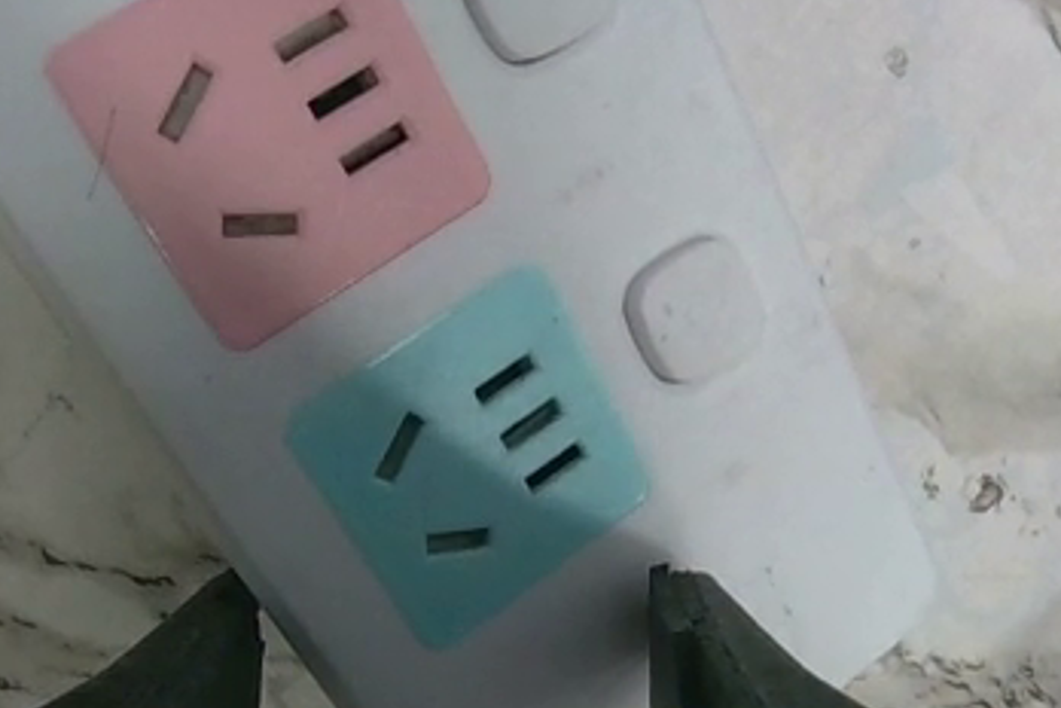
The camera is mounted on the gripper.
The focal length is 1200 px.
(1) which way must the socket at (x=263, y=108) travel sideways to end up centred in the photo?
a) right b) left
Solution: a
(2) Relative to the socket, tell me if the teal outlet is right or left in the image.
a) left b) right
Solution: b
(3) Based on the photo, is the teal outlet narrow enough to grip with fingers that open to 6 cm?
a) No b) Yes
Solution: b
